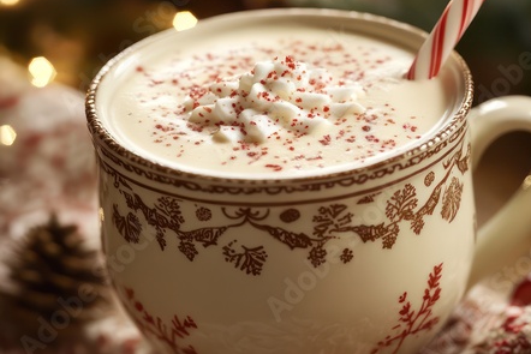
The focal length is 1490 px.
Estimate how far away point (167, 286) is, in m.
0.386
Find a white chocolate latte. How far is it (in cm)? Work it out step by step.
Position in the image: (269, 100)
Opposite edges: (96, 100), (457, 93)
Span in pixels = sqrt((457 - 96)^2 + (100 - 93)^2) = 361 px
True span ≈ 9.6 cm
Distance from the camera = focal length * true span / span in pixels = 1490 * 9.6 / 361 = 39.6 cm
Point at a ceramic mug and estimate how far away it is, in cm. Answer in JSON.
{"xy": [314, 251], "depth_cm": 37.1}
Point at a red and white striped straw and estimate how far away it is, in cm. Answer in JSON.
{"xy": [465, 3], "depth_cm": 40.0}
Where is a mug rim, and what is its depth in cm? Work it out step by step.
Position in the image: (309, 177)
Opposite edges: (85, 115), (471, 101)
Span in pixels = sqrt((471 - 85)^2 + (115 - 101)^2) = 386 px
True span ≈ 9.8 cm
Distance from the camera = focal length * true span / span in pixels = 1490 * 9.8 / 386 = 37.8 cm
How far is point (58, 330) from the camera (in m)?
0.465
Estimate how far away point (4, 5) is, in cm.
61.0
